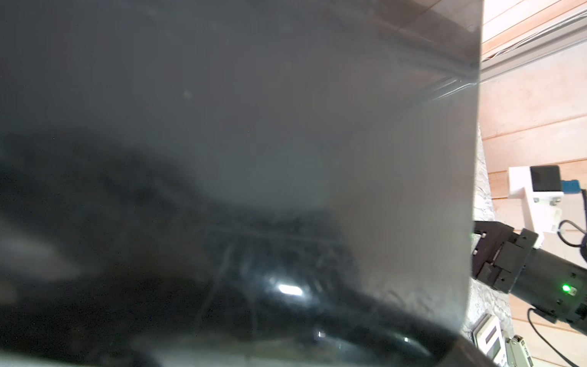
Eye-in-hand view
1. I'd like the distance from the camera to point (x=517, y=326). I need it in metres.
0.552m, roughly.
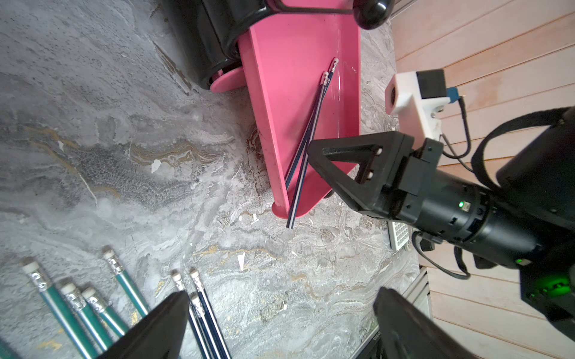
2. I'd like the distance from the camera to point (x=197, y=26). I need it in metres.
0.178m, roughly.
